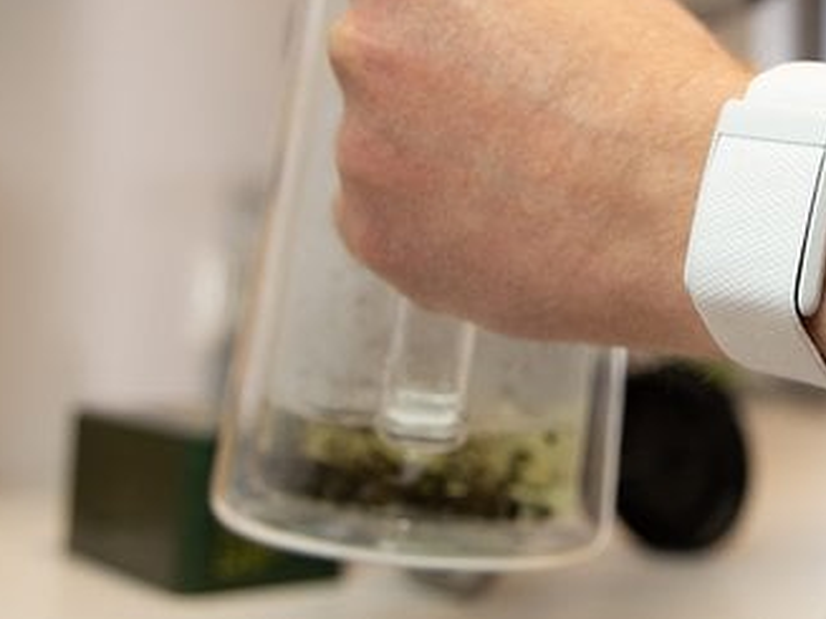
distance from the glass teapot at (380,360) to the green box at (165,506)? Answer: about 10.1 cm
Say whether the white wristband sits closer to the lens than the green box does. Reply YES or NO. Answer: YES
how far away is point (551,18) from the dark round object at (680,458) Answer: about 24.3 cm
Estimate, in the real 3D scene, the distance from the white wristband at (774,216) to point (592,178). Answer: about 5.4 cm
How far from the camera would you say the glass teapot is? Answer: about 60.4 cm
